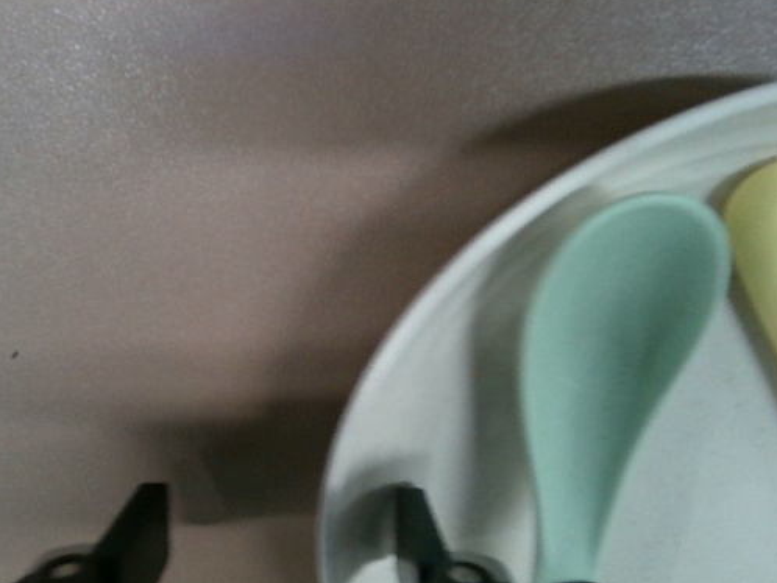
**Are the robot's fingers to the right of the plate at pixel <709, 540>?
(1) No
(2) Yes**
1

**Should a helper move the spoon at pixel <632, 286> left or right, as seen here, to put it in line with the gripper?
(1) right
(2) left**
2

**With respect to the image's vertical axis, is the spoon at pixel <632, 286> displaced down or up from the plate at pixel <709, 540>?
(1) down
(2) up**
2

